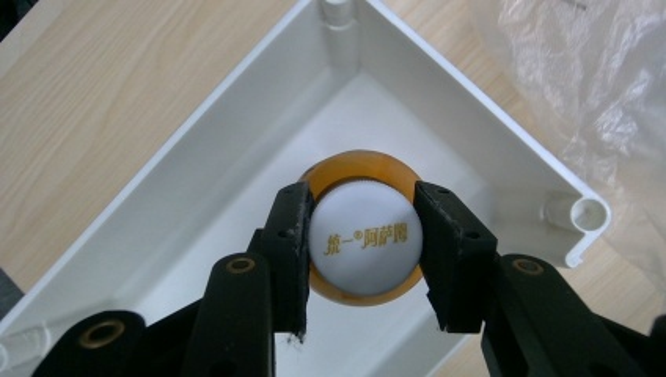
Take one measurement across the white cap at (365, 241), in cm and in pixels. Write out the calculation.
Actual size ≈ 3.0 cm
Edges: (365, 181), (365, 296)
Apparent size = 296 - 181 = 115 px
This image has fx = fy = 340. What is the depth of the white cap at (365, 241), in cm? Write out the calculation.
Distance from the camera = focal length × actual size / apparent size = 340 × 3.0 / 115 = 8.9 cm
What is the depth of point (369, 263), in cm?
9.0
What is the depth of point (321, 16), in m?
0.19
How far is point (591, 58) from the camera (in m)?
0.18
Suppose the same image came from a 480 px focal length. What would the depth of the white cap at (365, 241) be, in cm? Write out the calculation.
Distance from the camera = focal length × actual size / apparent size = 480 × 3.0 / 115 = 12.5 cm
